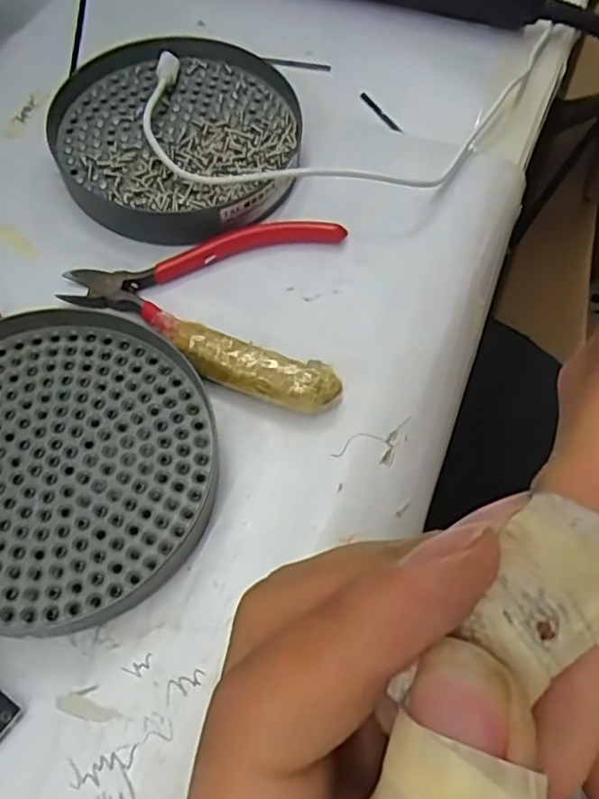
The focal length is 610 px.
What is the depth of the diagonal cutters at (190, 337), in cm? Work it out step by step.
Edges: (64, 274), (340, 398)
Physical size ≈ 12.2 cm
Size in the image = √((340 - 64)² + (398 - 274)²) = 303 px
Distance from the camera = focal length · physical size / size in the image = 610 · 12.2 / 303 = 24.6 cm
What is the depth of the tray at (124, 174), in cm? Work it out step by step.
Edges: (46, 141), (301, 141)
Physical size ≈ 12.1 cm
Size in the image = 301 - 46 = 255 px
Distance from the camera = focal length · physical size / size in the image = 610 · 12.1 / 255 = 28.9 cm
